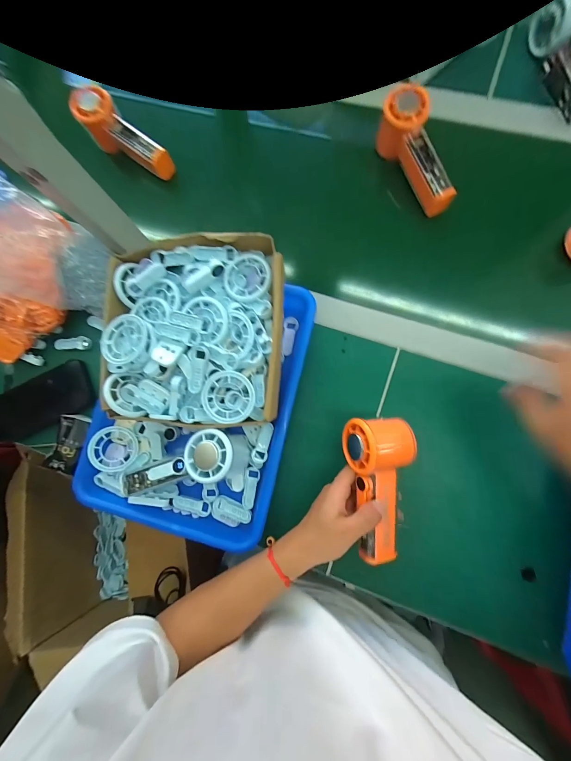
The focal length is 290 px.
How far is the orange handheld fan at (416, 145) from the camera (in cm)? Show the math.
Endpoints: (392, 88), (429, 218)
Actual span ~ 17.6 cm
Span in pixels = sqrt((429 - 392)**2 + (218 - 88)**2) = 135 px
Distance from the camera = focal length * actual span / span in pixels = 290 * 17.6 / 135 = 37.8 cm
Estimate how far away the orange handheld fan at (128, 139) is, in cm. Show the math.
Endpoints: (73, 89), (167, 181)
Actual span ~ 19.9 cm
Span in pixels = sqrt((167 - 73)**2 + (181 - 89)**2) = 132 px
Distance from the camera = focal length * actual span / span in pixels = 290 * 19.9 / 132 = 43.7 cm
